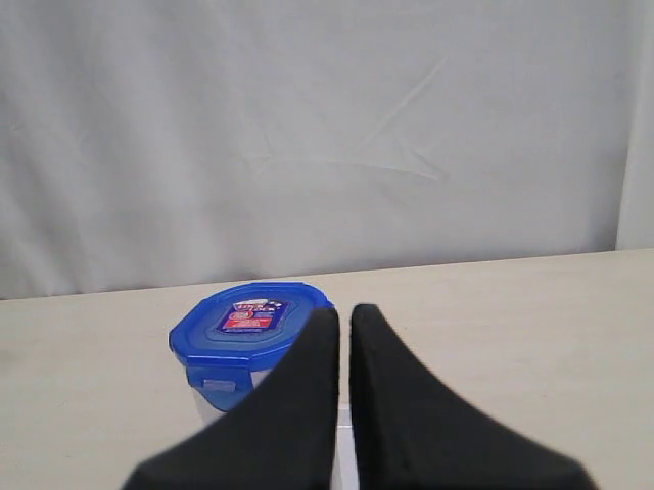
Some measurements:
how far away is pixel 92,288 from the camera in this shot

I'd estimate 81.7 cm.

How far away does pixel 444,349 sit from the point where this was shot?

Estimated at 53.4 cm.

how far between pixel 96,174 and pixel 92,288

About 19.4 cm apart.

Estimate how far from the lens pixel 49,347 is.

The camera is 65.4 cm from pixel 49,347.

